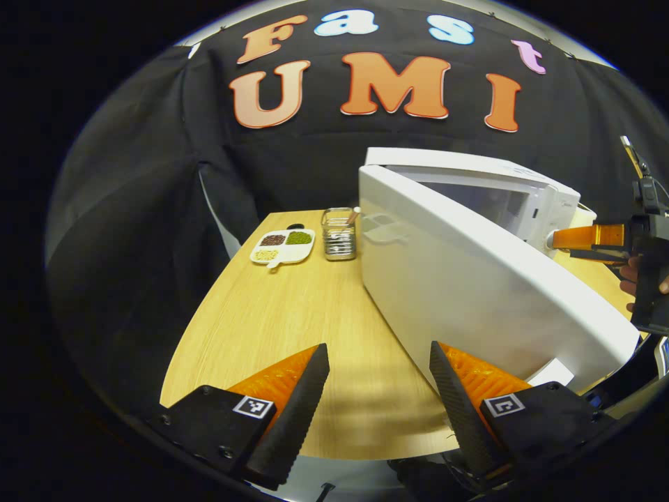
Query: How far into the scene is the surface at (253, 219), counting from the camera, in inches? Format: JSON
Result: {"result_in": 39}
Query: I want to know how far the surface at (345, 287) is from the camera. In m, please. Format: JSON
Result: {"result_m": 0.43}
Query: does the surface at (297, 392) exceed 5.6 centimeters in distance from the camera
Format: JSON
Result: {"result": true}
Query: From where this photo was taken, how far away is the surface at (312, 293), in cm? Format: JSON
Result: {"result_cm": 42}
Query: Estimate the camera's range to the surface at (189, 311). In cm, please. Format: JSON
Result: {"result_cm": 76}
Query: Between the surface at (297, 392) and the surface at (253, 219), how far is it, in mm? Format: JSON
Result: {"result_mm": 1003}
